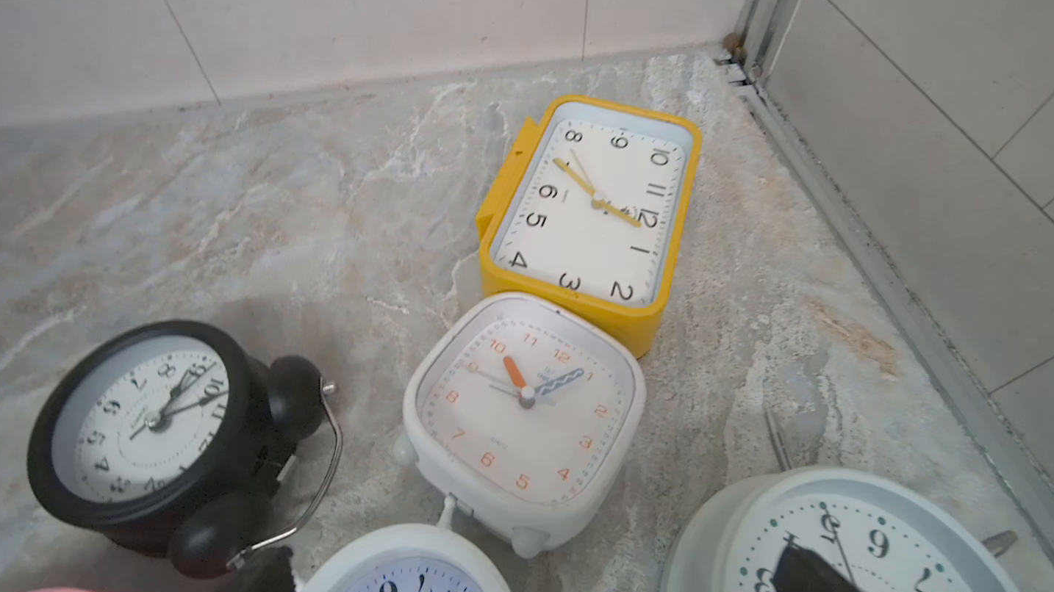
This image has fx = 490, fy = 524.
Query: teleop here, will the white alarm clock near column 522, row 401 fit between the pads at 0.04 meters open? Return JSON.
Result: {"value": false}
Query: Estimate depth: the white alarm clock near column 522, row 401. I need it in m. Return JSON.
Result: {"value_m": 0.213}
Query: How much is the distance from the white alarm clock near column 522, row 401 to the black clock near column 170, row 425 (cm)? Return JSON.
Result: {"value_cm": 14.3}
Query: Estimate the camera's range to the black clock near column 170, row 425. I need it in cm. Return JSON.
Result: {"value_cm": 19.9}
